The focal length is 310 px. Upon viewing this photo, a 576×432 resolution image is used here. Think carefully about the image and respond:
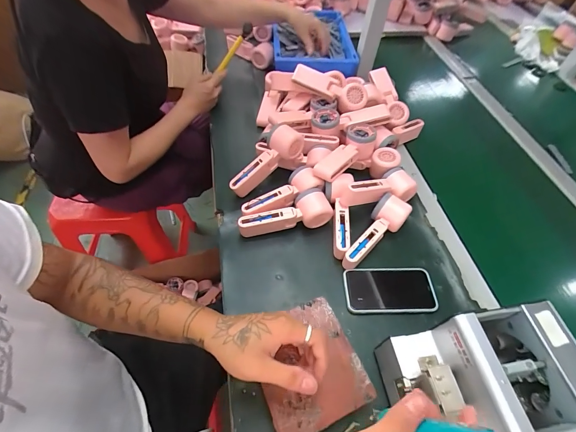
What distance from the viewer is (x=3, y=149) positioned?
1362 mm

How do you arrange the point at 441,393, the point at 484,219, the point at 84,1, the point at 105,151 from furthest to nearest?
1. the point at 484,219
2. the point at 105,151
3. the point at 84,1
4. the point at 441,393

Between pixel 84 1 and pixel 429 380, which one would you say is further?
pixel 84 1

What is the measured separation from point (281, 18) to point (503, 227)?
109.6 cm

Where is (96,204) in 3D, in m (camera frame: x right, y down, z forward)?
(-0.521, -0.032, 0.830)

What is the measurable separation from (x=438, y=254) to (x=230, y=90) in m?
0.66

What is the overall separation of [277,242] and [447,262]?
308mm

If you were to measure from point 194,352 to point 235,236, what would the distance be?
24.1 centimetres

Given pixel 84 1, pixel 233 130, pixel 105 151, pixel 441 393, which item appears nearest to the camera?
pixel 441 393

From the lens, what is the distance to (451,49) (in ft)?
3.46

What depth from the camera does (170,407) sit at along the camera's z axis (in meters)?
0.53

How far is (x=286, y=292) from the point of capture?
0.50 metres

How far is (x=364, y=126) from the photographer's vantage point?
61.9cm

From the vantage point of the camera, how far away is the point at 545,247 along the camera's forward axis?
112.1 centimetres

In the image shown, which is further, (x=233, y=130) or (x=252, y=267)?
(x=233, y=130)

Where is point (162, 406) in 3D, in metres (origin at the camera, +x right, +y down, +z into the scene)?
(-0.217, 0.328, 0.526)

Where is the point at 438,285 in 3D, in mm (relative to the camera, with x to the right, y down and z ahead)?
(252, 116, 513)

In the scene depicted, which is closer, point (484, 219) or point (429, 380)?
point (429, 380)

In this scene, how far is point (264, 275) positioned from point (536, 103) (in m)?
1.11

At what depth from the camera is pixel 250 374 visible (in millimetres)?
334

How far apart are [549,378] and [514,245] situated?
1038mm

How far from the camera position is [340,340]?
426 millimetres

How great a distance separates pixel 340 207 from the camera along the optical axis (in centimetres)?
55.2
